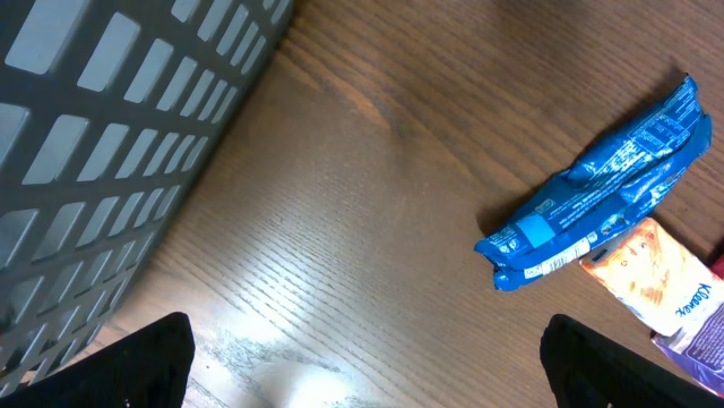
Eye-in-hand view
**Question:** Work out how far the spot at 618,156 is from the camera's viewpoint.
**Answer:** 26.0 centimeters

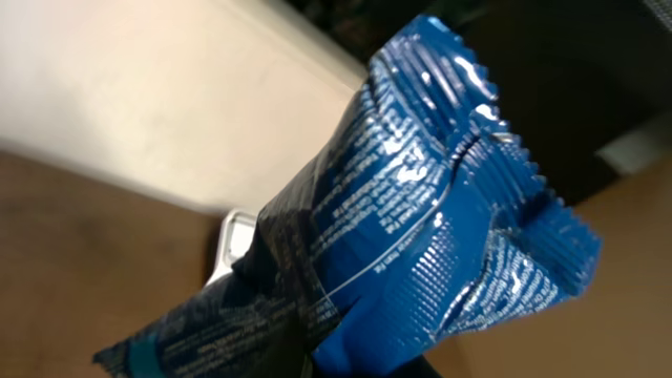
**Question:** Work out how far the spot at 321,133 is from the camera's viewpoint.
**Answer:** 57.1 centimeters

